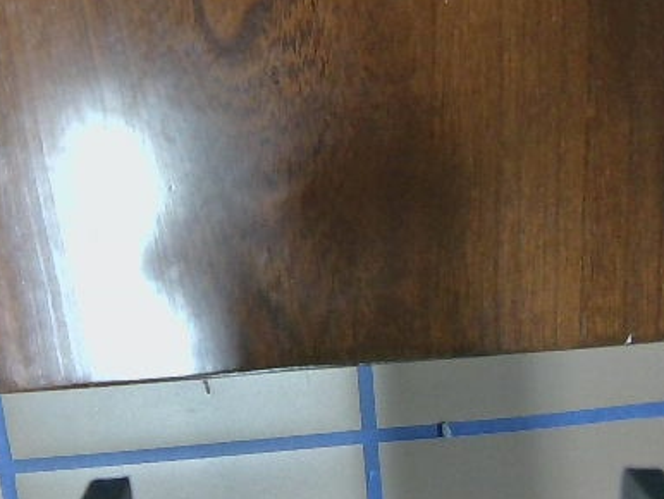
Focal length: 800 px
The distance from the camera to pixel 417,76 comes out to 27.0 cm.
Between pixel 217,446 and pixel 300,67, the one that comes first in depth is pixel 300,67.
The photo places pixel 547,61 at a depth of 27.0 cm.
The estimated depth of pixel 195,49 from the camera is 26.5 cm.
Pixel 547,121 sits 27.5 cm from the camera.
